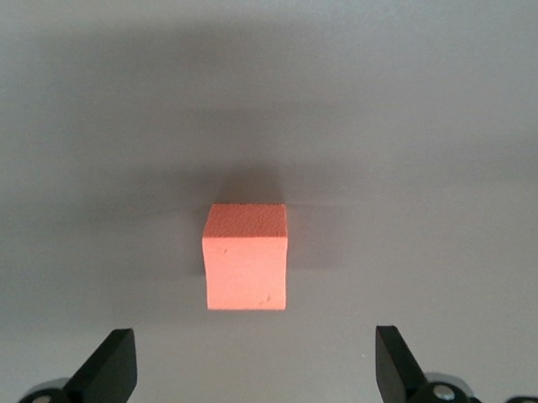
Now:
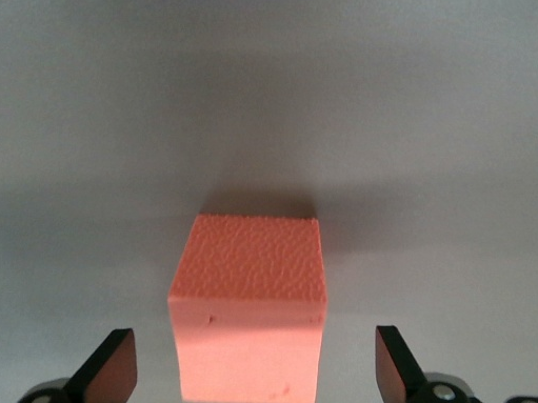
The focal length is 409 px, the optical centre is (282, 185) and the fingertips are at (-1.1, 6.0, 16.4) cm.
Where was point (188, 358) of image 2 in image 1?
[212, 276]
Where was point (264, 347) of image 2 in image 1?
[255, 267]
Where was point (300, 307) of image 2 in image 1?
[273, 241]
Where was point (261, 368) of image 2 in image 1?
[253, 282]
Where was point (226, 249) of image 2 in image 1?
[232, 218]
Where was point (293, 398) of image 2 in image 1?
[272, 304]
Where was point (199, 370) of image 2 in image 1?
[218, 285]
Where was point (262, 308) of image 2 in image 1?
[253, 242]
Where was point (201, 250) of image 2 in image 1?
[217, 219]
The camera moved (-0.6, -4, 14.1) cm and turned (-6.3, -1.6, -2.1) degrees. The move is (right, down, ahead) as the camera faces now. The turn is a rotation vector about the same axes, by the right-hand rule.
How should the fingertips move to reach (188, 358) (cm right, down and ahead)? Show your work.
Same point in image 1: (212, 276)
Lens distortion: small
Corrected for the turn = (212, 276) rotated by (6.3, 1.6, 2.1) degrees = (222, 227)
Shift in y = 227 − 358 = -131 px
Pixels from centre = 227 − 185 = 42 px
Depth = (focal length × move down − pixels from centre × move ahead) / shift = (409 × (-4) − 42 × 14.1) / (-131) = (-1636 − 592.2) / (-131) = -2228.2 / (-131) = 17.0 cm
Right of the camera = (x − centre x) × depth / focal length = (188 − 282) × 17.0 / 409 = -3.9 cm
Down from the camera = (y − centre y) × depth / focal length = (358 − 185) × 17.0 / 409 = 7.2 cm
Offset = (right, down, depth) − fingertips = (-3.9, 7.2, 17.0) − (-1.1, 6.0, 16.4) = (-2.8, 1.2, 0.6) cm
If I closed now, would that point be between the fingertips? maybe
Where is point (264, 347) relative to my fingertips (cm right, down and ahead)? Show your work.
Same point in image 1: (255, 267)
Lens distortion: small
Corrected for the turn = (255, 267) rotated by (6.3, 1.6, 2.1) degrees = (265, 220)
Shift in y = 220 − 347 = -127 px
Pixels from centre = 220 − 185 = 35 px
Depth = (focal length × move down − pixels from centre × move ahead) / shift = (409 × (-4) − 35 × 14.1) / (-127) = (-1636 − 493.5) / (-127) = -2129.5 / (-127) = 16.8 cm
Right of the camera = (x − centre x) × depth / focal length = (264 − 282) × 16.8 / 409 = -0.7 cm
Down from the camera = (y − centre y) × depth / focal length = (347 − 185) × 16.8 / 409 = 6.7 cm
Offset = (right, down, depth) − fingertips = (-0.7, 6.7, 16.8) − (-1.1, 6.0, 16.4) = (0.4, 0.7, 0.4) cm
If I closed now, would that point be between the fingertips? yes
